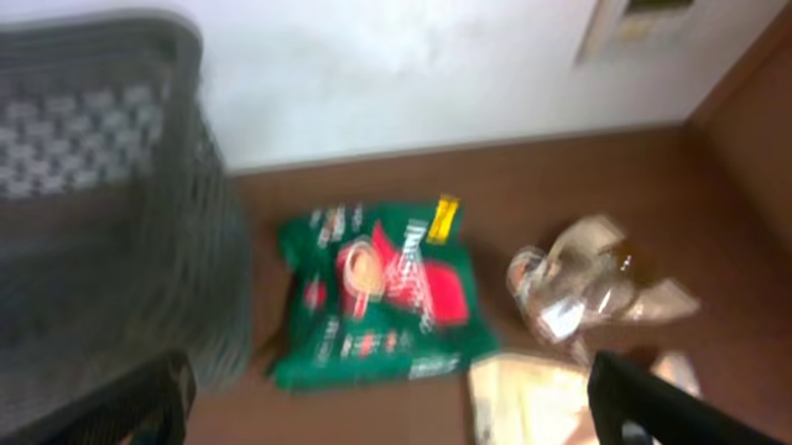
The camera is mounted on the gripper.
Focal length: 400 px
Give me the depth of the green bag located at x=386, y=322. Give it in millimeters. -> approximately 382 mm
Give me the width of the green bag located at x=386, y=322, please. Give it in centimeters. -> approximately 20.7 cm
